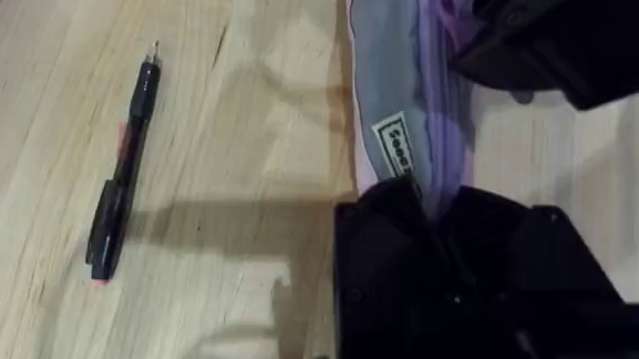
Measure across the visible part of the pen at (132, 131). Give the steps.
True size ≈ 14.6 cm
Opposite edges: (95, 281), (154, 44)
Size in the image = sqrt((154 - 95)^2 + (281 - 44)^2) = 244 px
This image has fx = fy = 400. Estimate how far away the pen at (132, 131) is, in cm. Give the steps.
Distance = focal length * true size / size in the image = 400 * 14.6 / 244 = 23.9 cm
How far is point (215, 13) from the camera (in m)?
0.268
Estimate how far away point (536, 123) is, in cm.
28.1
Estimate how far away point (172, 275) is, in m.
0.229
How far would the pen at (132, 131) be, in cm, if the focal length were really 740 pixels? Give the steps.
Distance = focal length * true size / size in the image = 740 * 14.6 / 244 = 44.3 cm
